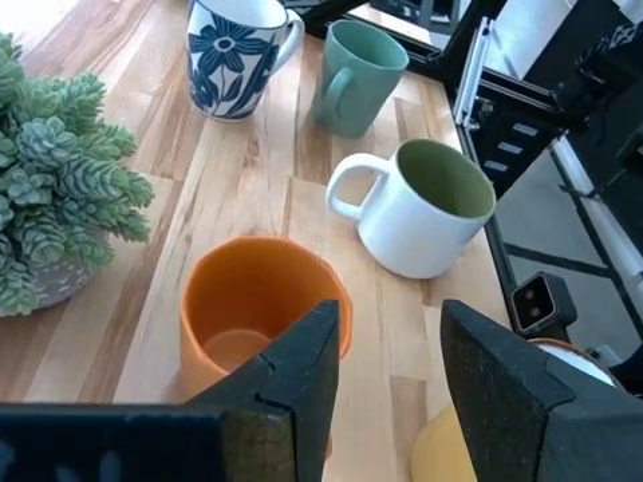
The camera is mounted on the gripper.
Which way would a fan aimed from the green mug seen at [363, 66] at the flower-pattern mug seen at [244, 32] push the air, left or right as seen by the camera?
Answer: left
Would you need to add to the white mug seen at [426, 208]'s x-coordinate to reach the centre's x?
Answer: no
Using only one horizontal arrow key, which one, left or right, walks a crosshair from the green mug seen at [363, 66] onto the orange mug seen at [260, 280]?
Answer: left
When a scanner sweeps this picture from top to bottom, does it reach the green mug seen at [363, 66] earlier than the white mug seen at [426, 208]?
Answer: yes
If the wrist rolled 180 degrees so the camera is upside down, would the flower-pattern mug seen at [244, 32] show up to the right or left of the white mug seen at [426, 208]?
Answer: right
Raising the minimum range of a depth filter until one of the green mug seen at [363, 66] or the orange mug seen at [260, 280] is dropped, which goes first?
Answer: the orange mug
